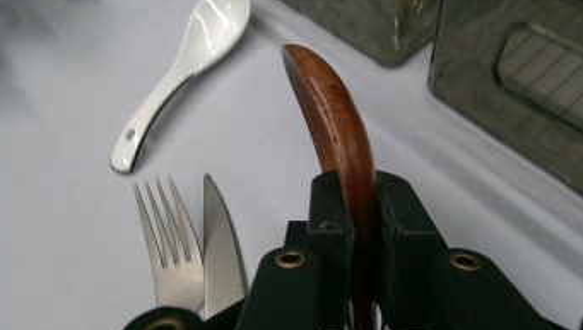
measured depth of the spoon at (337, 125): 9cm.
camera-to-pixel (98, 252) distance: 19cm.
depth of pixel (14, 241): 20cm.
pixel (187, 154) depth (from camera): 21cm.
pixel (494, 96) z-depth: 15cm.
